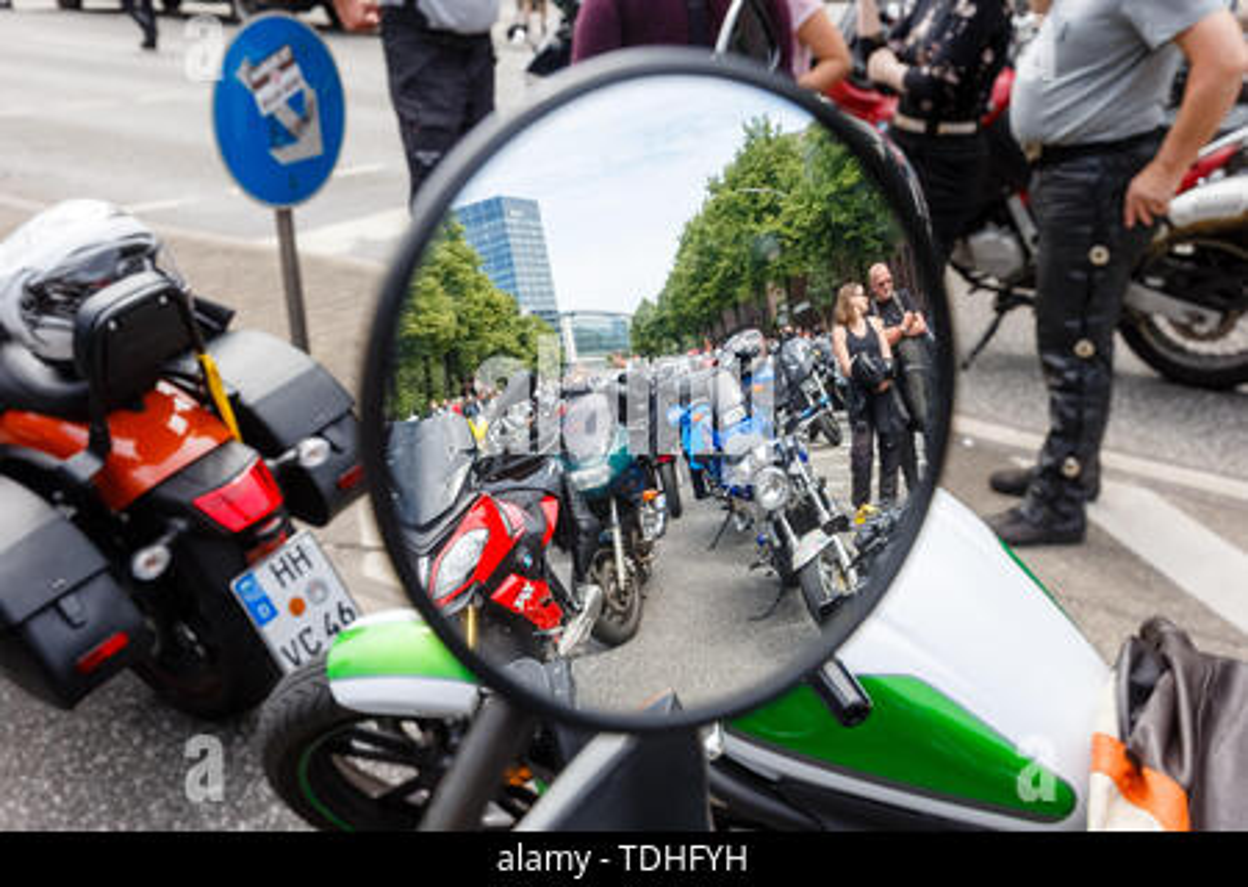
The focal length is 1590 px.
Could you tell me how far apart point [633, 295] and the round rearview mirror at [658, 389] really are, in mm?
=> Approximately 17 mm.
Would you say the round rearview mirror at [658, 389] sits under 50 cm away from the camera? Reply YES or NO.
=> YES.
